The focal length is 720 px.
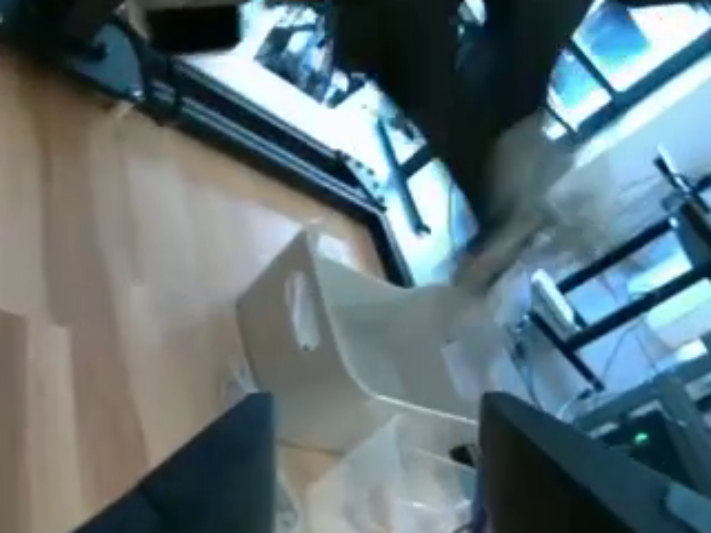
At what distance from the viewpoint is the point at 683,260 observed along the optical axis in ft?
12.293

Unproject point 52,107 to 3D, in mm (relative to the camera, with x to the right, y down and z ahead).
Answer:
(-206, -107, 481)

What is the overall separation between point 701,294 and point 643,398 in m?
0.765

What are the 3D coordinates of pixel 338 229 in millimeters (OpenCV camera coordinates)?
(-17, -35, 712)

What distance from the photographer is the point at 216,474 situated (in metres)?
0.076

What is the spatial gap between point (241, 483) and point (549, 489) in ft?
0.112

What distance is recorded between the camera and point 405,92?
21.4 centimetres

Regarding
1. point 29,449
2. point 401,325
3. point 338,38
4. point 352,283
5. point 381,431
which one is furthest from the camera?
point 401,325

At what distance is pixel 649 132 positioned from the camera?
4.679 m

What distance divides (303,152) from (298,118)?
63 millimetres

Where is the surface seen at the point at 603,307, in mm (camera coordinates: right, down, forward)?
(1313, 223, 3896)

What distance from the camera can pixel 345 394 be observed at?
1.423 ft

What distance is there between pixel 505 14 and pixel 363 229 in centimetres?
54.8

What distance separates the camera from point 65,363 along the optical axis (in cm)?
37.1

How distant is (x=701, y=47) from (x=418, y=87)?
496.2 cm

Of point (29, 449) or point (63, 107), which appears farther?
point (63, 107)

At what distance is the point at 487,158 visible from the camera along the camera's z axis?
0.204 meters

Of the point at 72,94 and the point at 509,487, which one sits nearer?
the point at 509,487

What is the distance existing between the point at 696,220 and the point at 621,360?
0.836 metres

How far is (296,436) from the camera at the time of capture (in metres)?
0.469

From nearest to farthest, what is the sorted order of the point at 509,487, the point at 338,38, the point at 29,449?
1. the point at 509,487
2. the point at 338,38
3. the point at 29,449

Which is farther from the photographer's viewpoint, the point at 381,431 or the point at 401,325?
the point at 401,325

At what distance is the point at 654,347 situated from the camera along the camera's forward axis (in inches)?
148.46
